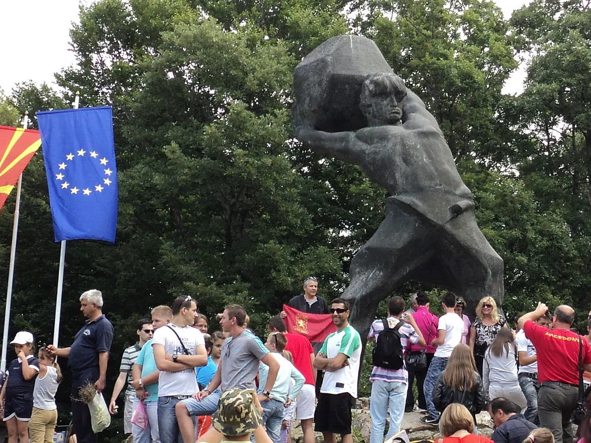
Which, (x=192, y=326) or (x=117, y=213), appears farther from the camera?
(x=117, y=213)

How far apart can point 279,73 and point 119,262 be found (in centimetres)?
634

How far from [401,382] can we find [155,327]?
2636 mm

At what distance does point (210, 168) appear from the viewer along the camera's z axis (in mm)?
23992

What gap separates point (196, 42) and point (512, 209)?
8858 mm

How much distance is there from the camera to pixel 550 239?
2434 cm

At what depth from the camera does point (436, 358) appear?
37.6ft

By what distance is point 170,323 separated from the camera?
380 inches

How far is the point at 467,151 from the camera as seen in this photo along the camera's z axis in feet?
90.2

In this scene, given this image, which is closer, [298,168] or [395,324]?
[395,324]

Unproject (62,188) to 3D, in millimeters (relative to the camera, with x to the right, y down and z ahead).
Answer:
(-4125, -585, 18204)

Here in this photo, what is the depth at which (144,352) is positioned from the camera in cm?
996

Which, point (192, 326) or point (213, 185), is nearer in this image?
point (192, 326)

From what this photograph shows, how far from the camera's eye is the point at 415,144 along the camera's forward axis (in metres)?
13.8

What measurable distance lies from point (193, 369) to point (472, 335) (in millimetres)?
3475

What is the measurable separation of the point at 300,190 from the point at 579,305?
7980mm

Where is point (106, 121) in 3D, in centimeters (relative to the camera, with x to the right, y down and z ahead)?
(-337, -180, 1833)

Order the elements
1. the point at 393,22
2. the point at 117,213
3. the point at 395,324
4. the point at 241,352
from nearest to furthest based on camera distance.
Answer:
1. the point at 241,352
2. the point at 395,324
3. the point at 117,213
4. the point at 393,22

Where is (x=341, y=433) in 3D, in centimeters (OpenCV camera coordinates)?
(46, 211, 990)

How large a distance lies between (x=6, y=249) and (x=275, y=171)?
347 inches

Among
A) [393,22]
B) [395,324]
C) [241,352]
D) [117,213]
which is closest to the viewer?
[241,352]

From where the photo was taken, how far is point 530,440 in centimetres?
644

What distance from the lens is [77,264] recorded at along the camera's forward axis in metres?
28.2
